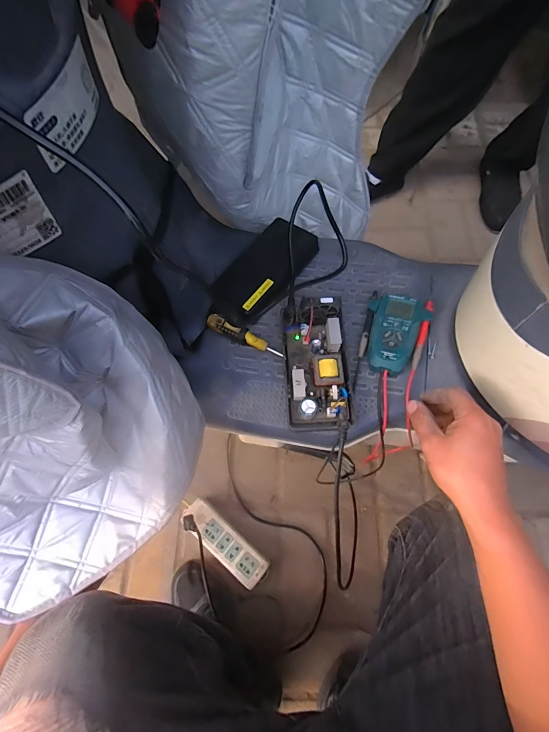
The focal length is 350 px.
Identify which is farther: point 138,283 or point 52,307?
point 138,283

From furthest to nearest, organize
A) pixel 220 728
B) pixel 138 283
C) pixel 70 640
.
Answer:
1. pixel 138 283
2. pixel 220 728
3. pixel 70 640

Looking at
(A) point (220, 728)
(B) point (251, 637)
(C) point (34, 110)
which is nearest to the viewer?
(C) point (34, 110)

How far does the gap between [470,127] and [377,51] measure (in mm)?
789

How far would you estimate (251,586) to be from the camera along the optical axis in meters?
0.645

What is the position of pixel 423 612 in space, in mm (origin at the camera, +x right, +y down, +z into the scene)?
(171, 282, 404)

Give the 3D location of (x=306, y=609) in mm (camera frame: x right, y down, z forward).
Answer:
(58, 436, 634)

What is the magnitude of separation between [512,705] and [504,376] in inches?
10.75

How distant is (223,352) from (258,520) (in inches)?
15.41

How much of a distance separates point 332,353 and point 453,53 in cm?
67.2

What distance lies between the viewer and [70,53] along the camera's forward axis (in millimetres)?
257

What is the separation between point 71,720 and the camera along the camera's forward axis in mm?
241

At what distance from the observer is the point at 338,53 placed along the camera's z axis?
0.486 metres

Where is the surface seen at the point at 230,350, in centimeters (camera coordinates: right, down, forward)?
(-6.3, -2.2, 50.4)

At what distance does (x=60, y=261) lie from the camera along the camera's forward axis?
318 mm

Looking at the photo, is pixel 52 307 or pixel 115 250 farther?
pixel 115 250

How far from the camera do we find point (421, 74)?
0.717 m

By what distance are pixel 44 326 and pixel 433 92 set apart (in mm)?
877

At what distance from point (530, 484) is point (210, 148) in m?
0.813

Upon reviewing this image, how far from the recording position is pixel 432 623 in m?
0.395

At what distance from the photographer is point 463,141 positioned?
1.047 metres

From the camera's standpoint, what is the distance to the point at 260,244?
53.7cm

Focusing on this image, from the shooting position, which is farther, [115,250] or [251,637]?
[251,637]
